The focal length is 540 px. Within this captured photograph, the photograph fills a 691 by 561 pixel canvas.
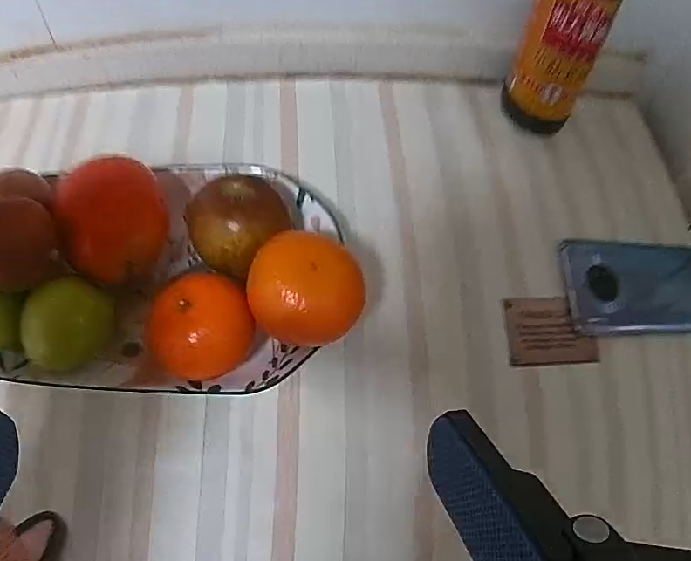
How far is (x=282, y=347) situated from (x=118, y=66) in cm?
27.3

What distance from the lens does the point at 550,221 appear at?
1.296 feet

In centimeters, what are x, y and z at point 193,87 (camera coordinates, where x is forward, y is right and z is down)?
(41.9, -12.3, -16.2)

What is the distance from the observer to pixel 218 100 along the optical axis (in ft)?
1.360

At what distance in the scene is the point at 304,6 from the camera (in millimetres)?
382

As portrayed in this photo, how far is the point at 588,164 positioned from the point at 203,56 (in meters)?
0.335

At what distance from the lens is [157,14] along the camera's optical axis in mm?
367

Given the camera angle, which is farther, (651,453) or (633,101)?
(633,101)

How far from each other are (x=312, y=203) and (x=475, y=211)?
126 millimetres

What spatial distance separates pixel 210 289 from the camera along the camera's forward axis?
0.284 meters

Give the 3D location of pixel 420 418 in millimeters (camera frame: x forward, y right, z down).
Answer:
(323, 48, 83)

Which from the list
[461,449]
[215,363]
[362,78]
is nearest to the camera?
[461,449]

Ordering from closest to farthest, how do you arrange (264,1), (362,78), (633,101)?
1. (264,1)
2. (362,78)
3. (633,101)

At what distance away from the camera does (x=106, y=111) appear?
40.2 centimetres

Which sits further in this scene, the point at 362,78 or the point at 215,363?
the point at 362,78

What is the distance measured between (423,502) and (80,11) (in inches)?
16.88

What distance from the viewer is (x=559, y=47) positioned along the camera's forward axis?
34.6 cm

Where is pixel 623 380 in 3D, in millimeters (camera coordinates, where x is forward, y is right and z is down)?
(347, 203, 70)

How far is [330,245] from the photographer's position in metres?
0.284

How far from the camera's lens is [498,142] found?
16.62 inches

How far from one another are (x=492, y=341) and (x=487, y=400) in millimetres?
39

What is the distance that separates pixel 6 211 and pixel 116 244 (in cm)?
6.6

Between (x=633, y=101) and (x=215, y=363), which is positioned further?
(x=633, y=101)
